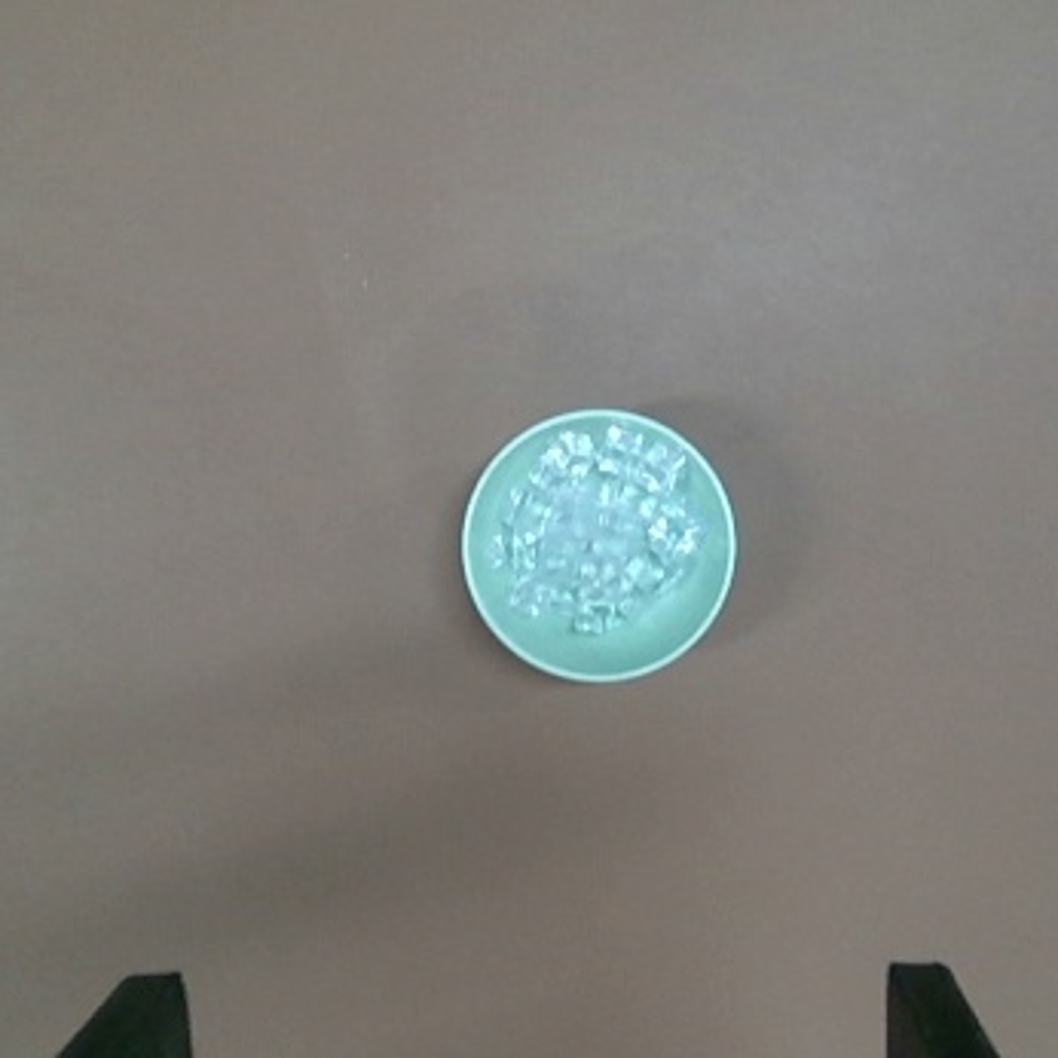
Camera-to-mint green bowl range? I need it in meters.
0.601 m
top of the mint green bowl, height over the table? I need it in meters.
0.038 m
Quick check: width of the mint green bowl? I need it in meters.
0.136 m
